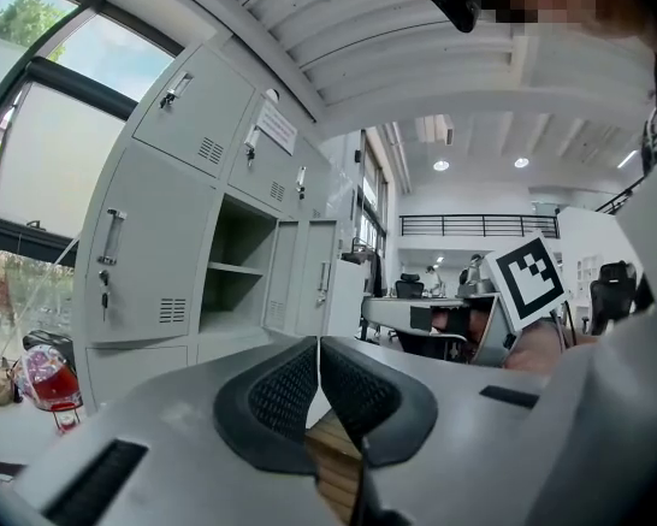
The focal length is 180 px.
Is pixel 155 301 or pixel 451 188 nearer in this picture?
pixel 155 301

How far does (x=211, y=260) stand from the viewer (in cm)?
79.9

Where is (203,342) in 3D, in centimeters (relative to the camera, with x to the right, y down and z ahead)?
(-35.2, 23.6, 43.7)

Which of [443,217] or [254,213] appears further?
[443,217]

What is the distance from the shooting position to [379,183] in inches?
213.57

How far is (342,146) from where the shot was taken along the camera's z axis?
2.155 metres

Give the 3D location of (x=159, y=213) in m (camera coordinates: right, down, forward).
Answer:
(-0.380, -0.106, 0.303)

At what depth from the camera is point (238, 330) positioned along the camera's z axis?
549 mm

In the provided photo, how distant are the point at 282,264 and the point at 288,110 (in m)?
1.434

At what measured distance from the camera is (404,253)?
247.37 inches

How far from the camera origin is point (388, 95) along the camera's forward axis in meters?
1.187

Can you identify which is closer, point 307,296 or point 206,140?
point 206,140

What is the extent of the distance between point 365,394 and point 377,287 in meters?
2.825

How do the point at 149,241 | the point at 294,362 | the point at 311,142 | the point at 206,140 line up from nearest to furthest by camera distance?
the point at 294,362 < the point at 149,241 < the point at 206,140 < the point at 311,142

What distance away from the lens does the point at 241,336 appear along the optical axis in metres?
0.553

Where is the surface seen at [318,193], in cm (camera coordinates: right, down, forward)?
(-5.0, -36.4, 90.4)

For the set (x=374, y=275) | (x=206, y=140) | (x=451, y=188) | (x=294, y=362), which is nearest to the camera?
(x=294, y=362)

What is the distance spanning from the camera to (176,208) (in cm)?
34.1

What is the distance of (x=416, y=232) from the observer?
20.249 feet

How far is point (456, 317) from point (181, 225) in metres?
0.540

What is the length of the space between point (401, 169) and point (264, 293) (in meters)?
6.351

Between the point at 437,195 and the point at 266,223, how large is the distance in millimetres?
6852

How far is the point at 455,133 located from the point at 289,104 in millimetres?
4994
